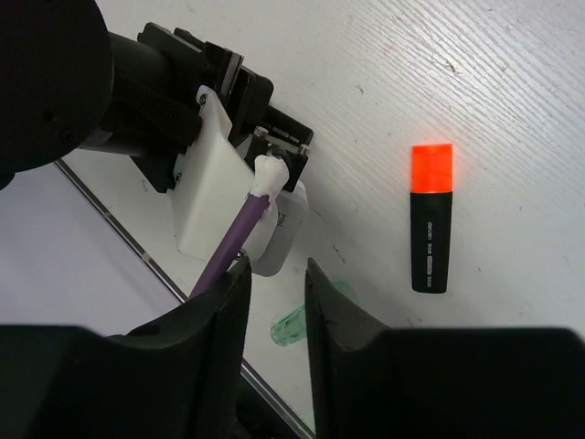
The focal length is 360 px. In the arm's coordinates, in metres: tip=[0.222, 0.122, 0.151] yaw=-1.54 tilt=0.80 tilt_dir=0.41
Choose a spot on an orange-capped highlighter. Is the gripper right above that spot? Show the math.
Orange-capped highlighter: pixel (431, 183)
Spot straight below the gripper: (281, 262)
Offset right in the picture ≈ 0.058 m
Offset up in the picture ≈ 0.030 m
Picture right, in the arm's axes = (cos(yaw), sin(yaw)) = (cos(-1.54), sin(-1.54)) = (0.031, -1.000)
Picture up, in the arm's axes = (-sin(yaw), cos(yaw)) = (1.000, 0.031)
Move = offset right * picture right + offset up * picture up = 0.058 * (0.031, -1.000) + 0.030 * (1.000, 0.031) = (0.032, -0.057) m
Target = tip + move = (0.222, 0.122) + (0.032, -0.057) = (0.254, 0.065) m
Length of the move = sqrt(0.032^2 + (-0.057)^2) = 0.065 m
Lined up (within 0.02 m)? 0.065 >= 0.02, so no
